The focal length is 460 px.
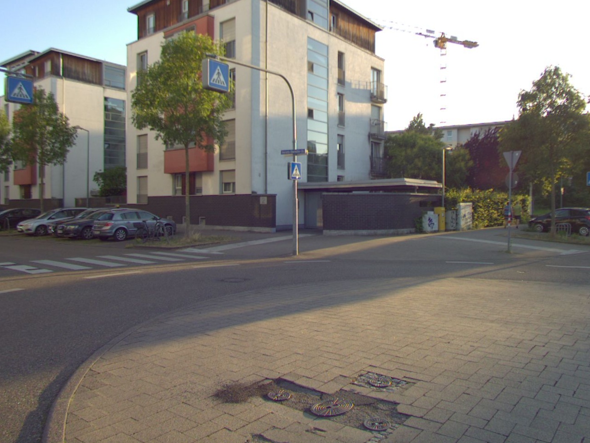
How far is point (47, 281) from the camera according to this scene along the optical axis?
407 inches

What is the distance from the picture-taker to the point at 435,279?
11038mm

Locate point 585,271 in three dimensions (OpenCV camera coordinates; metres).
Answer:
(8.06, 1.35, 12.59)

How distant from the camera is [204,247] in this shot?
1882 centimetres

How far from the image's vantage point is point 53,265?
13.4 m

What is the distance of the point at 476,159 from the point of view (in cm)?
3454

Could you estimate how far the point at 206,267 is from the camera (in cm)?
1297

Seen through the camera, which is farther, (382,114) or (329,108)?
(382,114)

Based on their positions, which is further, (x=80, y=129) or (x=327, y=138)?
(x=80, y=129)

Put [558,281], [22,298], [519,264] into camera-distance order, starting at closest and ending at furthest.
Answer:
[22,298] < [558,281] < [519,264]

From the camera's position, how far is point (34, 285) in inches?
386

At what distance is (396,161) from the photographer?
109 ft

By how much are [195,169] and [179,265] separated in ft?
45.9

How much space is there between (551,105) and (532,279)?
1317cm

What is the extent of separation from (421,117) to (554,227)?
29.3 m

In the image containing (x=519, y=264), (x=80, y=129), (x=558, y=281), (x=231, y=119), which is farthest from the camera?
(x=80, y=129)

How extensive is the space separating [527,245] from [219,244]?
1310 cm

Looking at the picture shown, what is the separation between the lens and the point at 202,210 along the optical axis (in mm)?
27140

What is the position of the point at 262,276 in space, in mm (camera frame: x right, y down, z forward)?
(-775, 1306, 11209)

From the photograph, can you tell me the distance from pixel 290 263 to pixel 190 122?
7.02m

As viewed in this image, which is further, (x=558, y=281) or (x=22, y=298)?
(x=558, y=281)

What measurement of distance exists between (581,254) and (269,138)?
1586 cm

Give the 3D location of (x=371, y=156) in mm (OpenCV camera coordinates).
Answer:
(5902, -4858, 34801)
